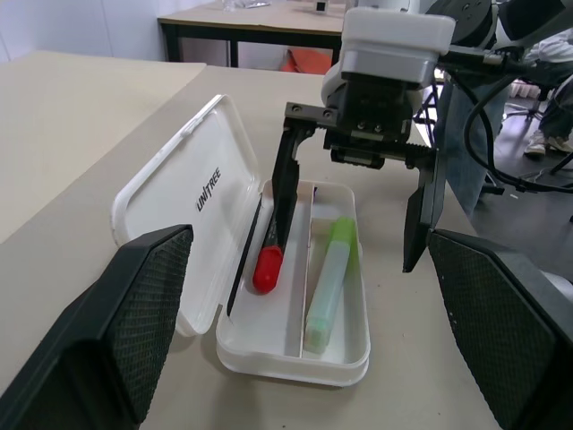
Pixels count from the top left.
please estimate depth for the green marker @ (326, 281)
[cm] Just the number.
23.6
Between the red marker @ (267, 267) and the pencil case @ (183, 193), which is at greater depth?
red marker
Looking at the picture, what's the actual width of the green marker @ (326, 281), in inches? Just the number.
0.6
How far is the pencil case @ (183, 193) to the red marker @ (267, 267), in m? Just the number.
0.077
